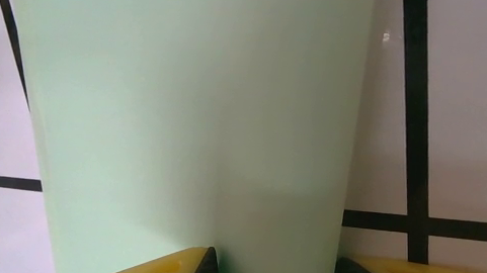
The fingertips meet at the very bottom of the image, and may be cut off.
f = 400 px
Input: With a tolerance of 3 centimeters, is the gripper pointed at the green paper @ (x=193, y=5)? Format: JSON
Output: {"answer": false}
